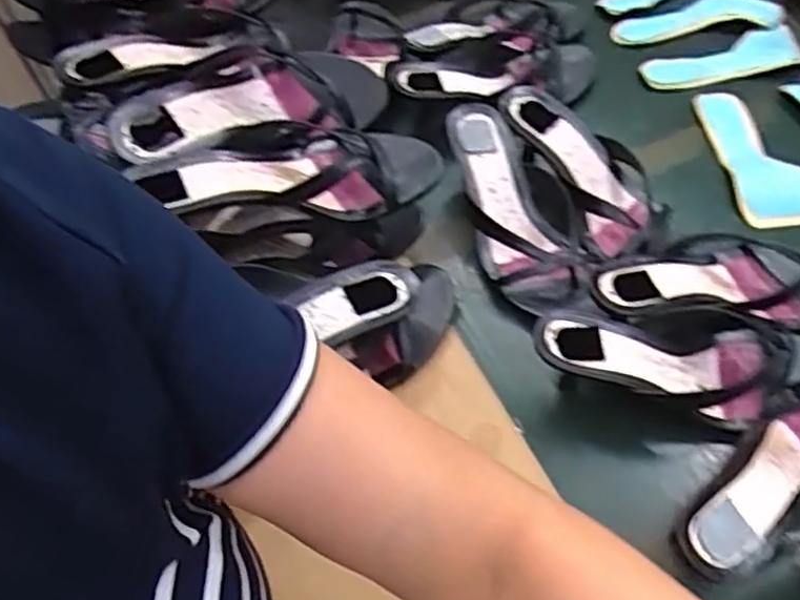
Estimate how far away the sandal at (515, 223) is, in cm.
63.6
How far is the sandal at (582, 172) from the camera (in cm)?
66.1
